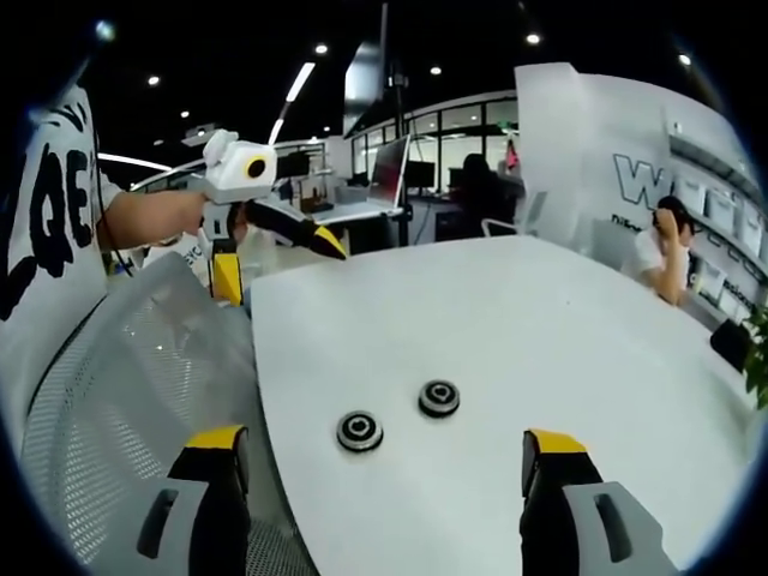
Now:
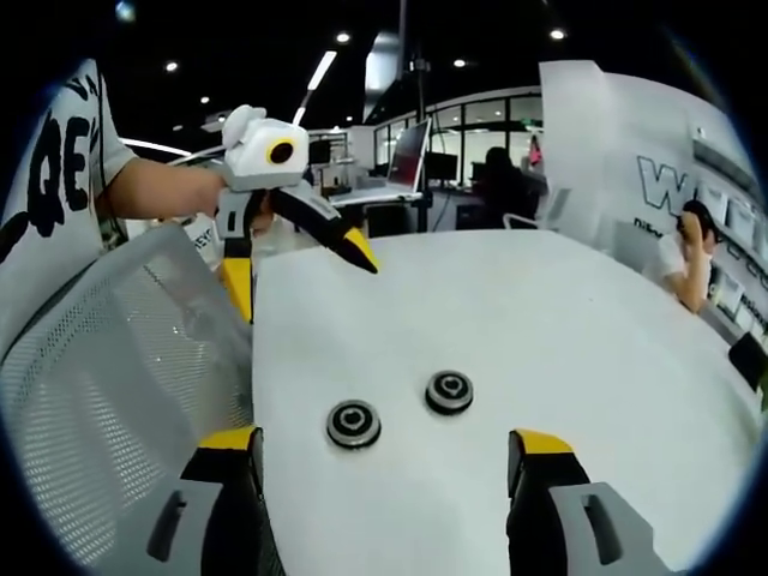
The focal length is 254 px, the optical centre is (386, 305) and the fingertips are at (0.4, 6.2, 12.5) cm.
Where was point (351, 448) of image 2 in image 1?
[358, 451]
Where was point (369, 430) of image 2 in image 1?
[373, 435]
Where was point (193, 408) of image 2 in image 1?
[198, 423]
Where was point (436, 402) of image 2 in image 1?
[428, 407]
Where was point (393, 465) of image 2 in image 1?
[395, 466]
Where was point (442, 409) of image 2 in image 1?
[433, 413]
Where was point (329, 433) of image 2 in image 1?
[339, 439]
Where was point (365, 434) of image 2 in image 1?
[370, 439]
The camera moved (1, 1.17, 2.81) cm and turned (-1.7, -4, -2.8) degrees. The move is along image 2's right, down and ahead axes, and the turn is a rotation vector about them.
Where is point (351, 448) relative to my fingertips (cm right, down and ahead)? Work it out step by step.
Match in image 1: (358, 451)
Lens distortion: large, but it has little effect on this depth
Corrected for the turn = (358, 451) rotated by (1.7, 4, 2.8) degrees = (369, 439)
Disparity in x = 369 - 351 = 18 px
Pixels from centre = 369 - 386 = -17 px
Depth = (focal length * move right - pixels from centre * move ahead) / disparity = (254 * 1 - (-17) * 2.81) / 18 = (254 - (-47.77)) / 18 = 301.77 / 18 = 16.8 cm
Right of the camera: about -2.6 cm
Down from the camera: about 10.7 cm
Offset = (right, down, depth) - fingertips = (-2.6, 10.7, 16.8) - (0.4, 6.2, 12.5) = (-3.0, 4.5, 4.3) cm
Would the fingertips close on that exact spot? no
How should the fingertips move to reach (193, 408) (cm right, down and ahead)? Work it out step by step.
Match in image 1: (198, 423)
Lens distortion: too large to triangulate
Depth: about 16.9 cm
Right of the camera: about -17.6 cm
Down from the camera: about 9.4 cm
Offset = (right, down, depth) - fingertips = (-17.6, 9.4, 16.9) - (0.4, 6.2, 12.5) = (-18.0, 3.2, 4.4) cm
Would the fingertips close on that exact spot? no
